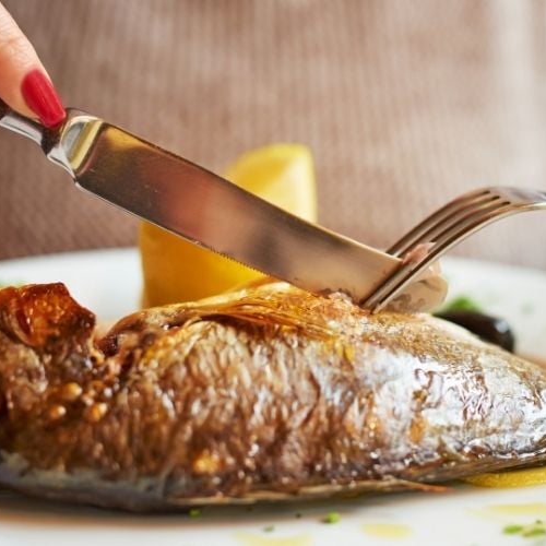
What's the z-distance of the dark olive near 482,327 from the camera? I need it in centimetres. Estimated at 43.9 cm.
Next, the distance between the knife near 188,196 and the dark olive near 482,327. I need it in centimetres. It comes to 10.6 cm.
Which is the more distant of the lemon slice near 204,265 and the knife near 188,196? I'd go with the lemon slice.
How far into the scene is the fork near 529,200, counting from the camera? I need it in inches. The camera is 15.7 in from the fork near 529,200.
